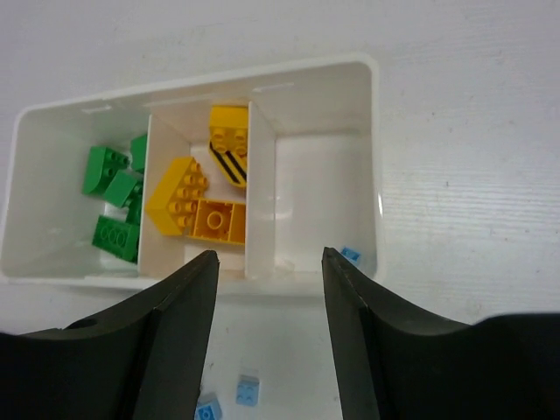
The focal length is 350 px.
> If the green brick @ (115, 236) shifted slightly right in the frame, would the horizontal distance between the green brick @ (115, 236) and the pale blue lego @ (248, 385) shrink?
Yes
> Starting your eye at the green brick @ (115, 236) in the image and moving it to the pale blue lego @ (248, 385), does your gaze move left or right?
Right
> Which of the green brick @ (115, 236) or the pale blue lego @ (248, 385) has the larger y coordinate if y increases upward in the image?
The green brick
